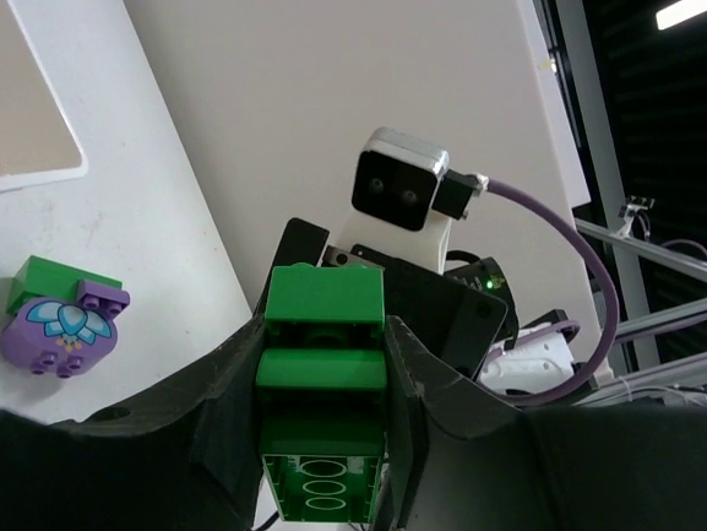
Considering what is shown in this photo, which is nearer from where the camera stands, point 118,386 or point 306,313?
point 306,313

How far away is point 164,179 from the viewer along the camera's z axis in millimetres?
619

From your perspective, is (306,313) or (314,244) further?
(314,244)

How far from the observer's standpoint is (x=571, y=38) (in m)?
3.686

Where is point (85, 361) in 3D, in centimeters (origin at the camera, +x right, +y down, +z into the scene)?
(-17.9, 6.4, 31.5)

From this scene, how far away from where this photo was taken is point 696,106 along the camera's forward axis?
3215mm

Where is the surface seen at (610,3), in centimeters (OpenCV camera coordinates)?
(189.5, -193.0, 351.9)

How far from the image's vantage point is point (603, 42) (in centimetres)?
366.4

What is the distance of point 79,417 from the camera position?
1.144 ft

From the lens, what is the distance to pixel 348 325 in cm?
13.3

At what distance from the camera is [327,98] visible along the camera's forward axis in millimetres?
739

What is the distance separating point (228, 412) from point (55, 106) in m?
0.284

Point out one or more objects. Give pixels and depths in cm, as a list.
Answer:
- green brick (50, 283): 31.8 cm

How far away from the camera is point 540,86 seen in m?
0.742

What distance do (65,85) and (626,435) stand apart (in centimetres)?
56.5

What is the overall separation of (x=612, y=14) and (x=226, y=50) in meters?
3.851

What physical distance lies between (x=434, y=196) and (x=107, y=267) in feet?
1.102

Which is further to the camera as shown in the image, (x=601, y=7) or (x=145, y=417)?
(x=601, y=7)
